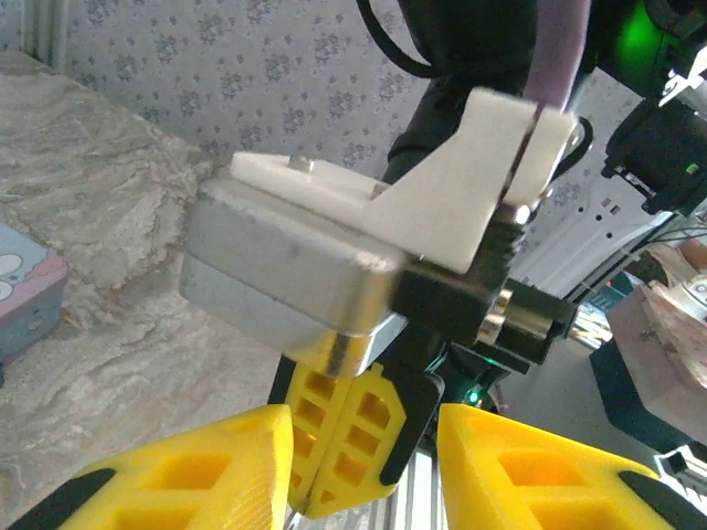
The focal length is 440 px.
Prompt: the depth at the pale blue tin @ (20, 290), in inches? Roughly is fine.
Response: Roughly 13 inches from the viewpoint.

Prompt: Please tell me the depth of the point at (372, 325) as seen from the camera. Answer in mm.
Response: The point at (372, 325) sits about 73 millimeters away.

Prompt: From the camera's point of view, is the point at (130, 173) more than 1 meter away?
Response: No.

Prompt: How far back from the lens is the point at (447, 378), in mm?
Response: Roughly 532 millimeters from the viewpoint.

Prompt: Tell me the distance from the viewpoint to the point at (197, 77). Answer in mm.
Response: I'd estimate 720 millimeters.

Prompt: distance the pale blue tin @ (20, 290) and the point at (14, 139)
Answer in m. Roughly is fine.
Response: About 0.32 meters apart.

